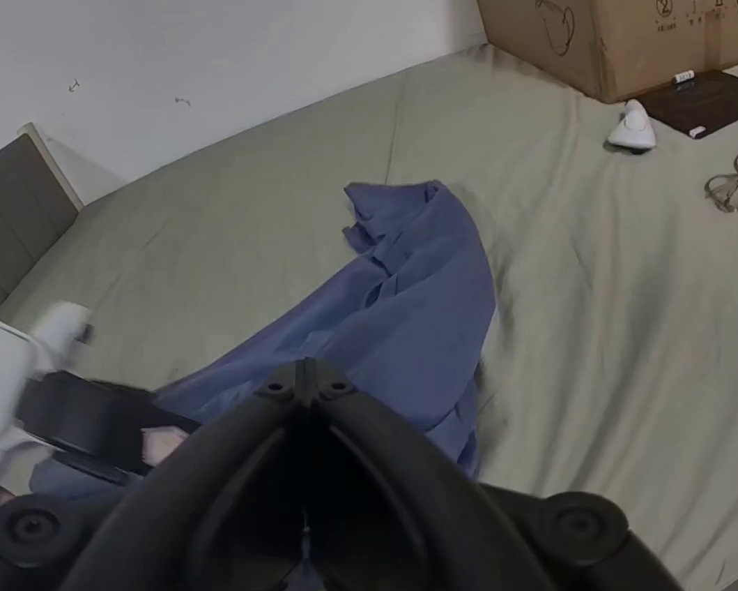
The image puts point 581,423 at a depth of 261 millimetres.
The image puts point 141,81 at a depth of 925 millimetres.
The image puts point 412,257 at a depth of 390 millimetres.
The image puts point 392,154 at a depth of 625 millimetres.
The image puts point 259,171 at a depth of 773 millimetres.
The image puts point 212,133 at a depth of 1076 millimetres.
